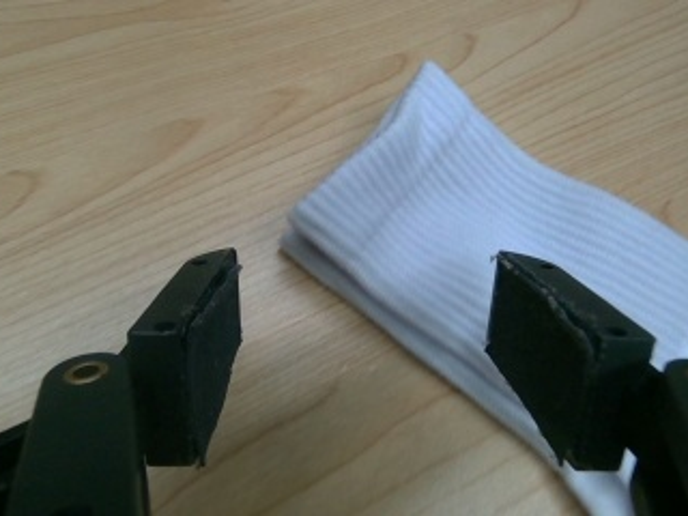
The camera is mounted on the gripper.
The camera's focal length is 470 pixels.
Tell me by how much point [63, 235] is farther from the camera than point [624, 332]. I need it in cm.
5.4 centimetres
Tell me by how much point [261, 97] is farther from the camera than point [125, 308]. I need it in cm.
3.9 centimetres
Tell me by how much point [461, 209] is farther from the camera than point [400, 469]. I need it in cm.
2.7 centimetres
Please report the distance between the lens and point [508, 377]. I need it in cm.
9.3 centimetres
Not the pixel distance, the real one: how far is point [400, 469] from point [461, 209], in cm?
7.5 centimetres
